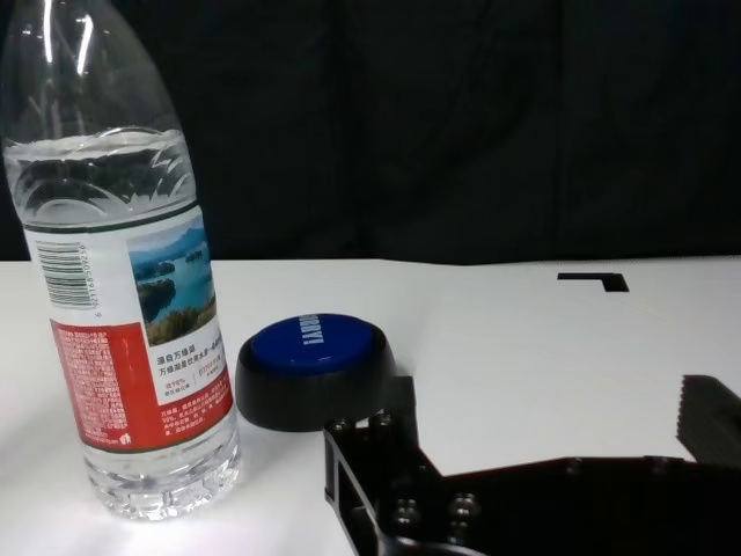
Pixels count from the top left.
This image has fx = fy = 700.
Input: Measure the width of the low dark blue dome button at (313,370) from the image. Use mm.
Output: Somewhere near 82 mm.
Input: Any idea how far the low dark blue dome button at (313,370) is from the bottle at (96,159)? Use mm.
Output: About 148 mm.
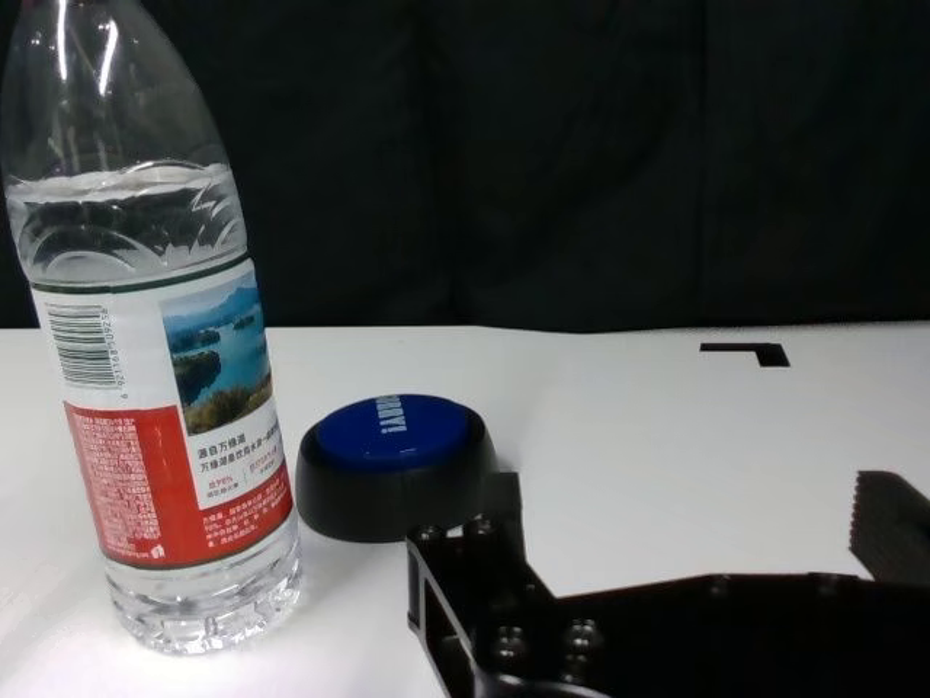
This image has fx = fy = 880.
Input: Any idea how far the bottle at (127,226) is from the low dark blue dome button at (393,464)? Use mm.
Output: About 143 mm.
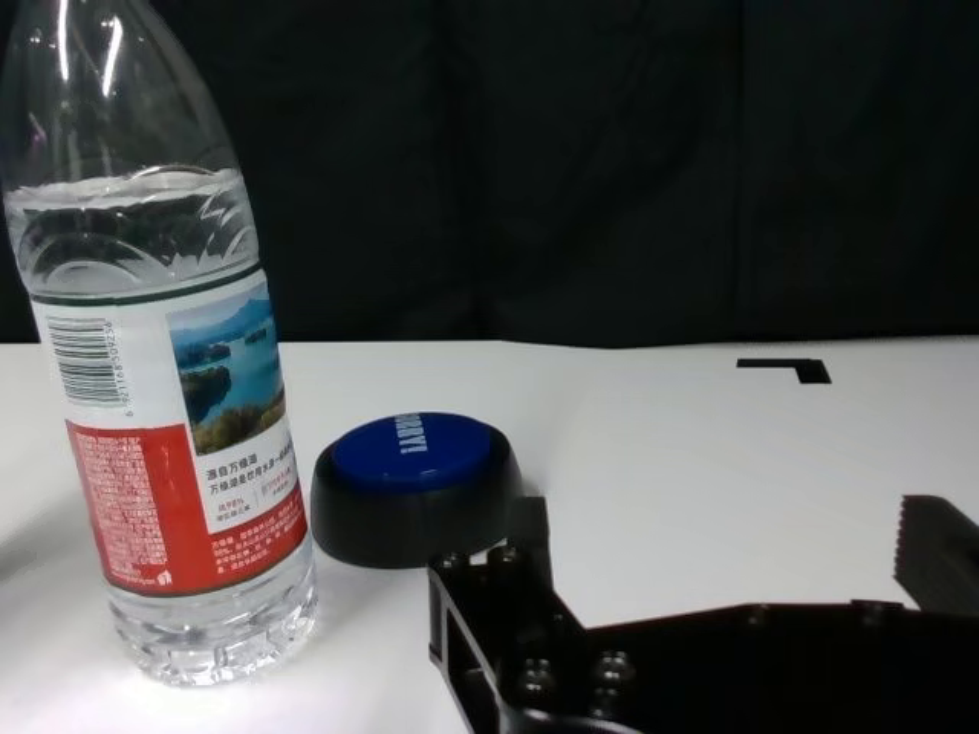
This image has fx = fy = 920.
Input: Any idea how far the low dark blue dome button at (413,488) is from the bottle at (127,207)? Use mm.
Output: About 148 mm.
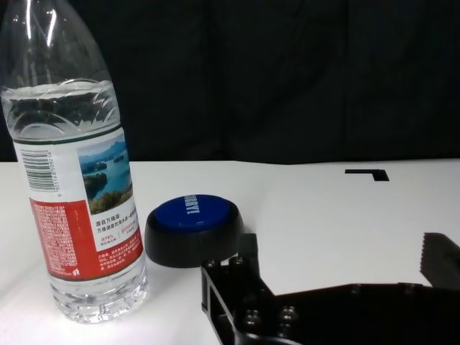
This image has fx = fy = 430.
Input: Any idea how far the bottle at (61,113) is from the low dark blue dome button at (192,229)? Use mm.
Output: About 142 mm.
